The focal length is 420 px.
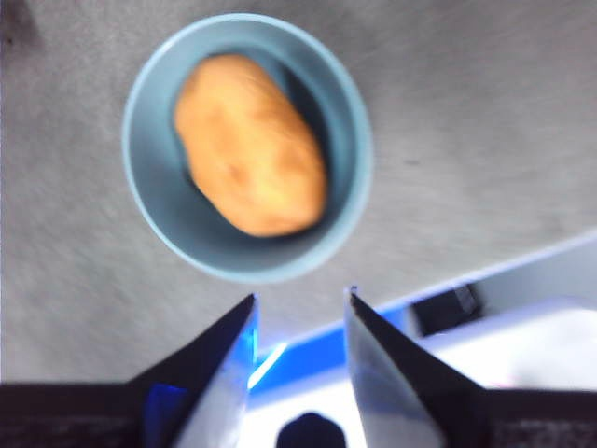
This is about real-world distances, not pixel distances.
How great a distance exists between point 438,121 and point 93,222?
234mm

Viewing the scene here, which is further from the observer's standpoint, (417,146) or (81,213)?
(81,213)

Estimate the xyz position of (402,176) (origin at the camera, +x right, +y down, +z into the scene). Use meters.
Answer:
(0.055, -0.026, 0.239)

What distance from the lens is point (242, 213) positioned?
21.2cm

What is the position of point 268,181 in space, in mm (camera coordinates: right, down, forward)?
(-18, -20, 202)

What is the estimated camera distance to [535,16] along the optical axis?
0.693 feet

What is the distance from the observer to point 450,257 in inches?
9.47

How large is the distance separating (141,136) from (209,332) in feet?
0.504

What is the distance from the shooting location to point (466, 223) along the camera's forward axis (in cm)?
23.5

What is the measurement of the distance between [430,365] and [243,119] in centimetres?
15.2

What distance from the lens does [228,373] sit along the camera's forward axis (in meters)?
0.093

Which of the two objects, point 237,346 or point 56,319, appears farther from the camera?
point 56,319

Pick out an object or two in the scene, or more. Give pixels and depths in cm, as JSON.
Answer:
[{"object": "blue bowl", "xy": [159, 219], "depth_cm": 22.9}, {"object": "potato", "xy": [249, 144], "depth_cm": 20.3}]

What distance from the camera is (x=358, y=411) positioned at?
0.115 meters

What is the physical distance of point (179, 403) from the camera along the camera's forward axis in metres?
0.067

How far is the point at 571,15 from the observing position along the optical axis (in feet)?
0.680

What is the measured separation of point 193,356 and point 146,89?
16.5cm

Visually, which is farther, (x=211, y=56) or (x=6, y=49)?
(x=6, y=49)
